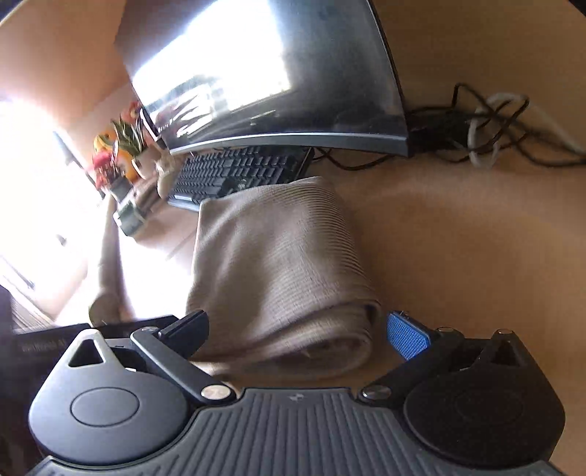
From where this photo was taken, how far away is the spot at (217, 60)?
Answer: 27.1 centimetres
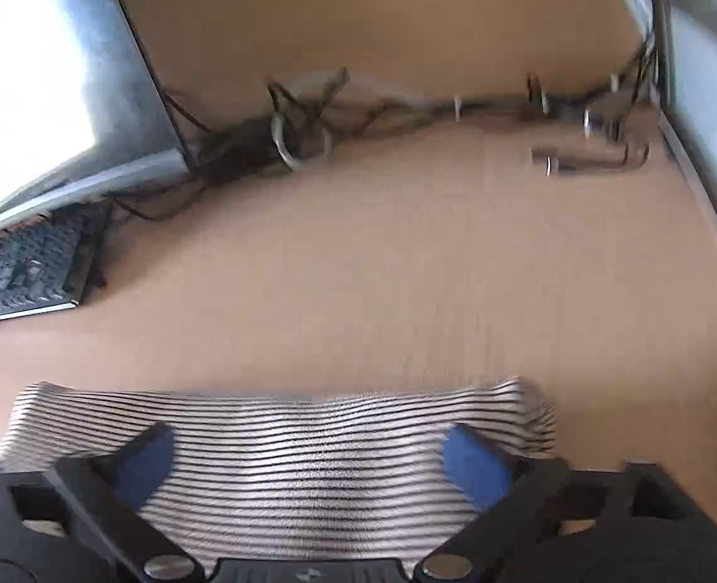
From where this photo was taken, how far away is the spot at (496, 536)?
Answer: 6.2 centimetres
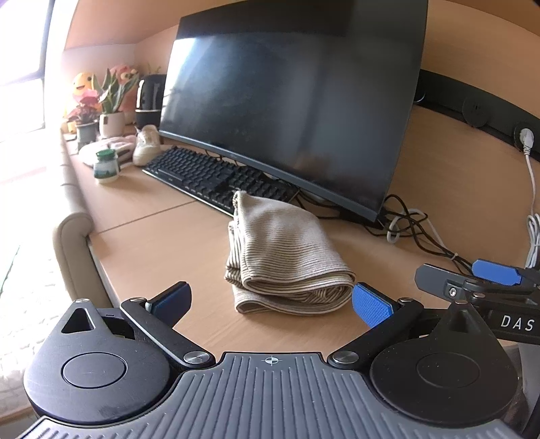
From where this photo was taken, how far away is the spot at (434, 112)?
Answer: 40.8 centimetres
